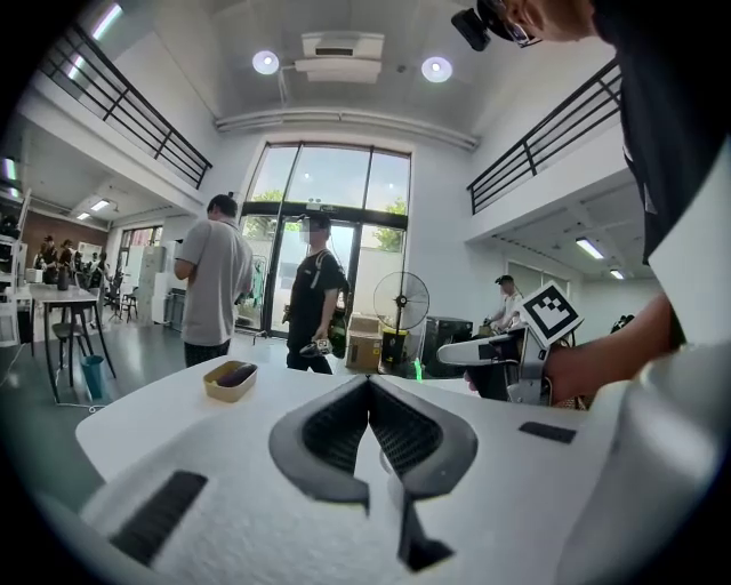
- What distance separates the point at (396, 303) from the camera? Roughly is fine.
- Approximately 240 cm
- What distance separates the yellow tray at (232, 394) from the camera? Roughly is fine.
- Approximately 34 cm
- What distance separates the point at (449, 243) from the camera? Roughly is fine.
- Approximately 331 cm
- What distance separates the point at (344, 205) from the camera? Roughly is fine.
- Approximately 341 cm
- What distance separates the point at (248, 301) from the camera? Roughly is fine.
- Approximately 294 cm
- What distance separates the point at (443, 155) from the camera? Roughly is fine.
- Approximately 333 cm
